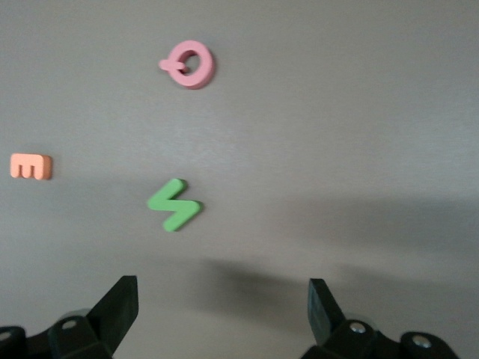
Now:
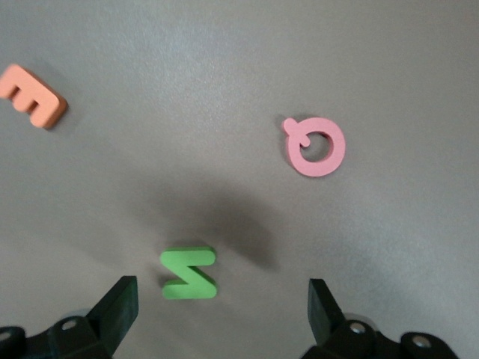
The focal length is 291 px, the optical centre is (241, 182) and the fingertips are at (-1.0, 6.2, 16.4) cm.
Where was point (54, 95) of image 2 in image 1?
[38, 155]
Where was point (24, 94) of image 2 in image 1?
[25, 166]
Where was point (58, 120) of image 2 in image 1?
[51, 170]
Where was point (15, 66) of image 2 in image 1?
[14, 154]
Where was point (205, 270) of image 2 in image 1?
[187, 196]
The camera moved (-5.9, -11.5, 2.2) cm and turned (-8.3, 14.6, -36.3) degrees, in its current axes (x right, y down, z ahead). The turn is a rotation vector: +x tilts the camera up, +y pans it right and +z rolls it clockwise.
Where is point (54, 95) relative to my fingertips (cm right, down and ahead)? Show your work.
Same point in image 1: (38, 155)
Lens distortion: small
Corrected for the turn = (38, 155) rotated by (8.3, -14.6, 36.3) degrees = (-18, -78)
Parallax in y = -78 - 95 = -173 px
Pixels from centre = -78 - 182 = -260 px
Depth = (focal length · move down - pixels from centre · move ahead) / parallax = (291 · (-11.5) - (-260) · 2.2) / (-173) = (-3346.5 - (-572)) / (-173) = -2774.5 / (-173) = 16.0 cm
Right of the camera ≈ -10.4 cm
Down from the camera ≈ -4.9 cm
From the fingertips = (right, down, depth) - fingertips = (-10.4, -4.9, 16.0) - (-1.0, 6.2, 16.4) = (-9.4, -11.1, -0.4) cm
Between the fingers? no
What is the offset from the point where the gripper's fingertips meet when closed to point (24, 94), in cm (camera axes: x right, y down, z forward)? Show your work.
Same point in image 1: (25, 166)
Lens distortion: small
Corrected for the turn = (25, 166) rotated by (8.3, -14.6, 36.3) degrees = (-44, -80)
Parallax in y = -80 - 94 = -174 px
Pixels from centre = -80 - 182 = -262 px
Depth = (focal length · move down - pixels from centre · move ahead) / parallax = (291 · (-11.5) - (-262) · 2.2) / (-174) = (-3346.5 - (-576.4)) / (-174) = -2770.1 / (-174) = 15.9 cm
Right of the camera ≈ -12.0 cm
Down from the camera ≈ -4.9 cm
From the fingertips = (right, down, depth) - fingertips = (-12.0, -4.9, 15.9) - (-1.0, 6.2, 16.4) = (-11.0, -11.1, -0.5) cm
Between the fingers? no
